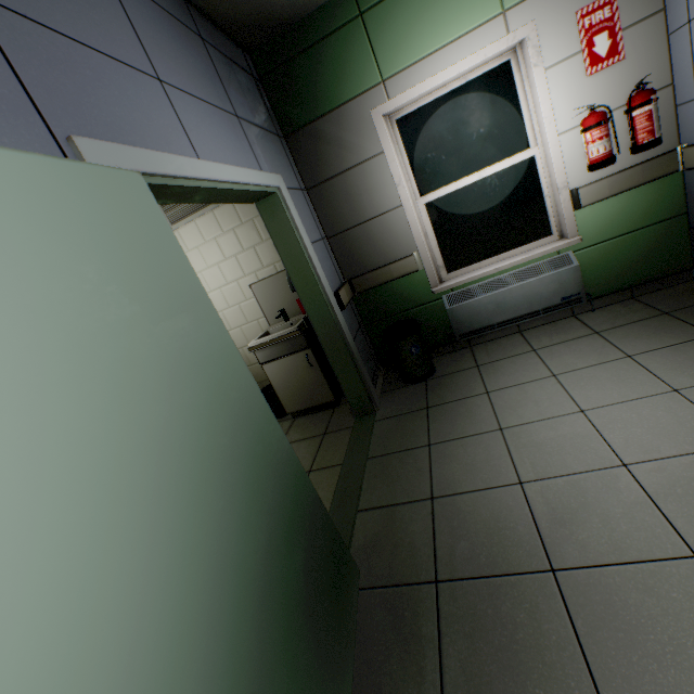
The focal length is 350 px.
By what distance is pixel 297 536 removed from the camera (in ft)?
4.44

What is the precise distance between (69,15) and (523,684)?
9.51ft

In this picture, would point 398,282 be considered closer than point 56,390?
No

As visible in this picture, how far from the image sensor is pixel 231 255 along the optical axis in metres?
3.83

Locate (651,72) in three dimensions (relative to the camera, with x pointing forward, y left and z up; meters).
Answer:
(2.65, -2.33, 2.10)

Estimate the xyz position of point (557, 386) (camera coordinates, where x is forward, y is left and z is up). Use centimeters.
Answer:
(253, -154, -29)

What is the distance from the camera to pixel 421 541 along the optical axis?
1839 mm

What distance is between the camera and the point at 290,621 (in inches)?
44.7

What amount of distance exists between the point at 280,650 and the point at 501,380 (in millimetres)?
2468

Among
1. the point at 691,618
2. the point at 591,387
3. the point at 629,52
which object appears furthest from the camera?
the point at 629,52

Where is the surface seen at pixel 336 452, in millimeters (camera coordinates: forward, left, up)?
(2920, 87, -890)

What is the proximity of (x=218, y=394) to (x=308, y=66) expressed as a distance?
10.5 ft

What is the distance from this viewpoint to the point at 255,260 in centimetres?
380

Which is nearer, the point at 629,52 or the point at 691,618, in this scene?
the point at 691,618

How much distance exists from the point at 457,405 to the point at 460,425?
284 mm

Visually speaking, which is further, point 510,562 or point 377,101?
point 377,101

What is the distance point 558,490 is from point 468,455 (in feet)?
1.85

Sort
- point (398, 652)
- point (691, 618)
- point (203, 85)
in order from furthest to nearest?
point (203, 85)
point (398, 652)
point (691, 618)

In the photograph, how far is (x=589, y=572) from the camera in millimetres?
1406

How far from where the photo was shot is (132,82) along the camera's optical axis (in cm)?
151

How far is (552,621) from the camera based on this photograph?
131 centimetres

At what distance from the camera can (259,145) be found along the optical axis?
2.66m

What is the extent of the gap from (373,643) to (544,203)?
356 centimetres
